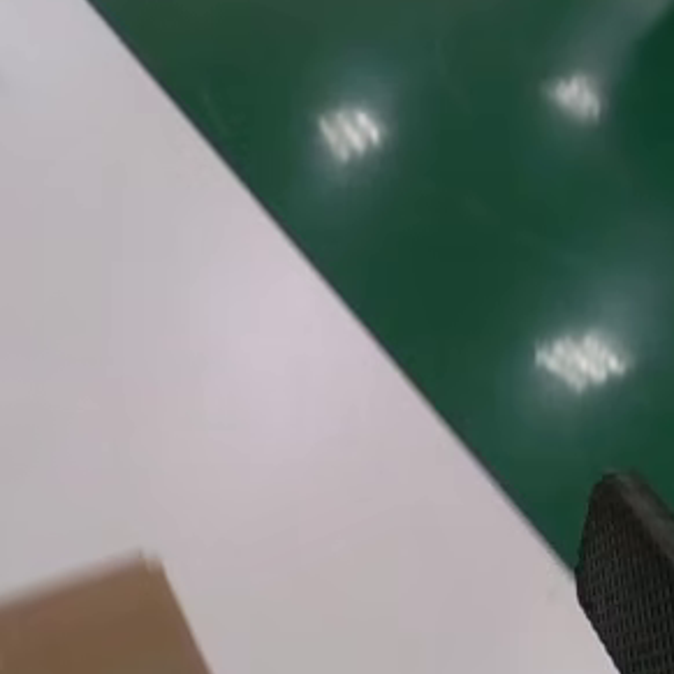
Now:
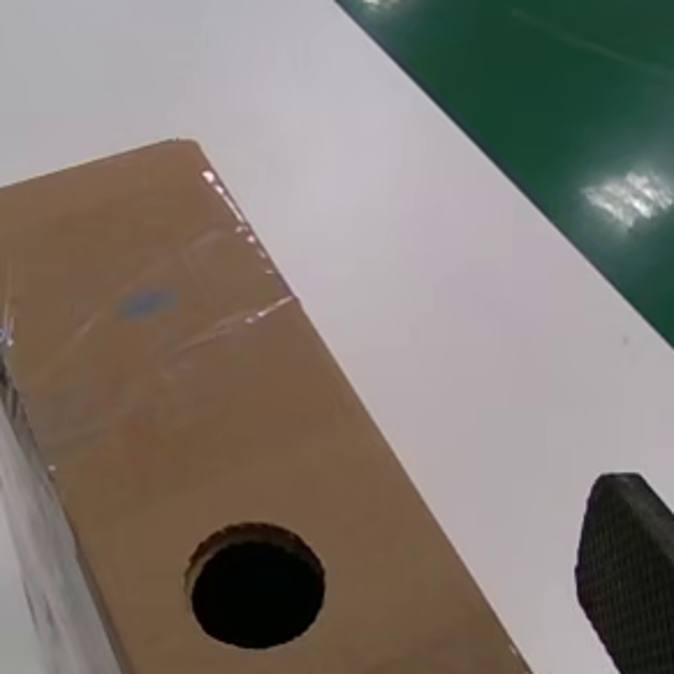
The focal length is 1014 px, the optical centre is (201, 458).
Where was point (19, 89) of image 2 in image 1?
[1, 302]
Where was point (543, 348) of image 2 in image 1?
[477, 579]
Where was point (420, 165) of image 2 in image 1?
[370, 392]
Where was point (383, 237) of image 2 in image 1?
[333, 463]
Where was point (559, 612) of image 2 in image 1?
out of view
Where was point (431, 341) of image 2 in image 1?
[375, 569]
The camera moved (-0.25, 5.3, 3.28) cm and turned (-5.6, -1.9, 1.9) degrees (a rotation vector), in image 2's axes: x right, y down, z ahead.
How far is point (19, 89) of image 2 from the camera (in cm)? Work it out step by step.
Match in image 1: (1, 302)
Lens distortion: small
Corrected for the turn = (1, 302) rotated by (5.6, 1.9, -1.9) degrees = (25, 206)
Parallax in y = 206 − 89 = 117 px
Pixels from centre = 206 − 458 = -252 px
Depth = (focal length × move down − pixels from centre × move ahead) / parallax = (1014 × 5.3 − (-252) × 3.28) / 117 = (5374.2 − (-826.56)) / 117 = 6200.76 / 117 = 53.0 cm
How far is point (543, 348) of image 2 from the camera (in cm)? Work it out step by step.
Match in image 1: (477, 579)
Lens distortion: small
Corrected for the turn = (477, 579) rotated by (5.6, 1.9, -1.9) degrees = (514, 470)
Parallax in y = 470 − 348 = 122 px
Pixels from centre = 470 − 458 = 12 px
Depth = (focal length × move down − pixels from centre × move ahead) / parallax = (1014 × 5.3 − 12 × 3.28) / 122 = (5374.2 − 39.36) / 122 = 5334.84 / 122 = 43.7 cm
